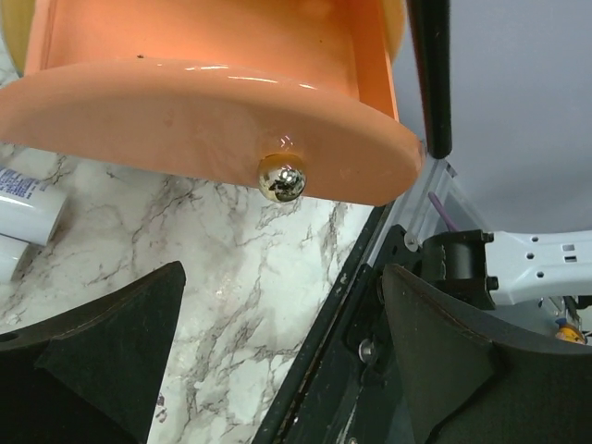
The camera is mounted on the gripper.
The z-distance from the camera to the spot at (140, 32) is 6.6 in.
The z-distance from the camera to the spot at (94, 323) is 3.4 in.
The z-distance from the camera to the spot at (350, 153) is 6.3 in.
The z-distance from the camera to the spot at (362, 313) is 17.3 in.
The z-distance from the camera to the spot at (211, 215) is 14.3 in.
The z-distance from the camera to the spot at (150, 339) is 4.6 in.
